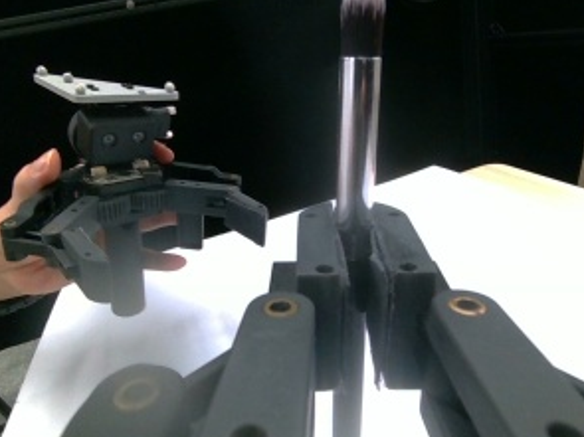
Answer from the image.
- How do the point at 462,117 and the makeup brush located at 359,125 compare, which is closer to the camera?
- the makeup brush located at 359,125
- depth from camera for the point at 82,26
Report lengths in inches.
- 41.8 inches
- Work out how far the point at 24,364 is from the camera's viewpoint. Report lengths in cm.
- 151.7 centimeters
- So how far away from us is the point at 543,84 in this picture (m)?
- 1.191 meters
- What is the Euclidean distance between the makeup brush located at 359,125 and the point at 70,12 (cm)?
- 118.7 centimeters
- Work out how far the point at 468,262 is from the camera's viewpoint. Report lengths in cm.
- 37.0 centimeters
